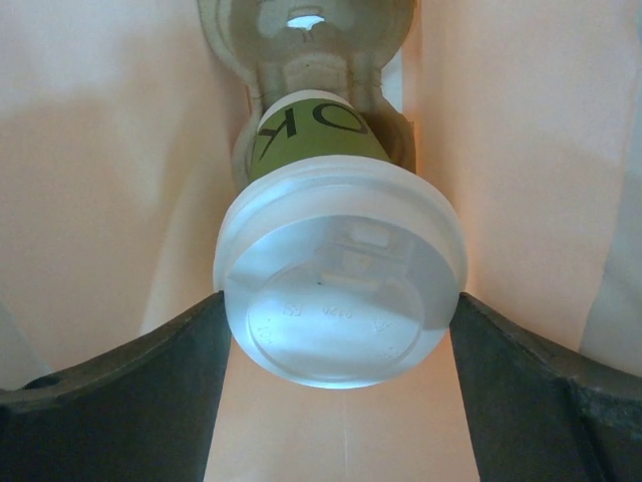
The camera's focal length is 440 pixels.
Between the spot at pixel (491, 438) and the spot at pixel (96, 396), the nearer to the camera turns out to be the spot at pixel (96, 396).
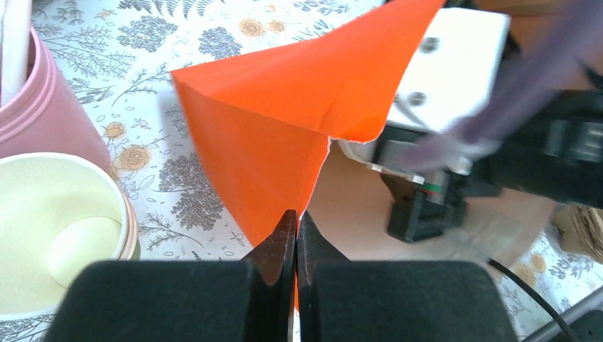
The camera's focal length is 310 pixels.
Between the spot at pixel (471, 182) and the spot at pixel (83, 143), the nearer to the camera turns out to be the spot at pixel (471, 182).
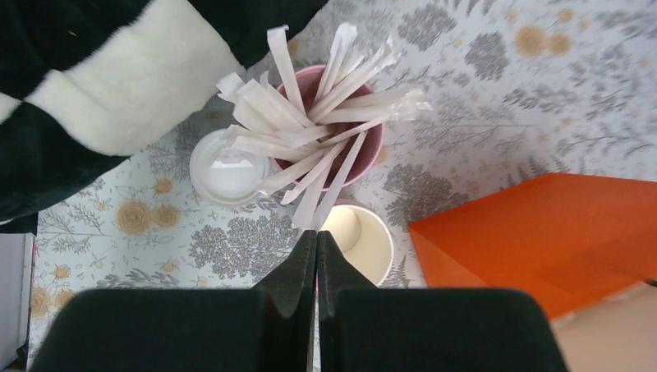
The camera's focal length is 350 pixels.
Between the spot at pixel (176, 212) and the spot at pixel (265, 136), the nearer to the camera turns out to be the spot at pixel (265, 136).
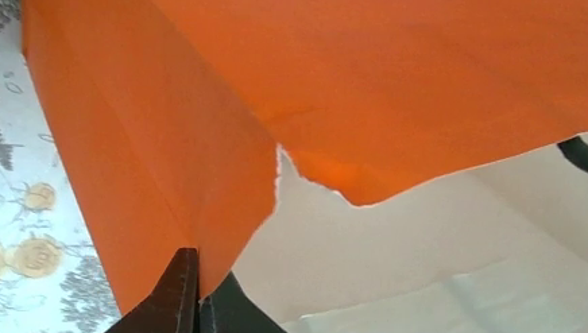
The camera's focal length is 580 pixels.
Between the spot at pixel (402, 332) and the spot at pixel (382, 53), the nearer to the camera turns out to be the spot at pixel (382, 53).
